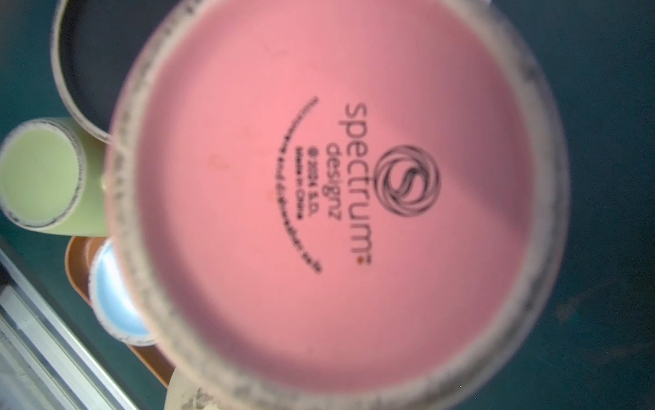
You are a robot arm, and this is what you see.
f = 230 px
How far off is the spot at (162,375) from whoever took this picture? Measure in mm. Roughly is fine. Don't use digits.
Two hundred fourteen millimetres.
What's the camera depth reading for the spot at (98,91)? Measure in mm. Roughly is fine. Don't use digits.
One hundred twelve millimetres.
What's the z-distance of the spot at (570,156) from the camera? Measure in mm. Roughly is fine. Don't use digits.
One hundred ninety-four millimetres.
Is the spot at (574,362) more distant from the camera than 120 millimetres?
Yes.
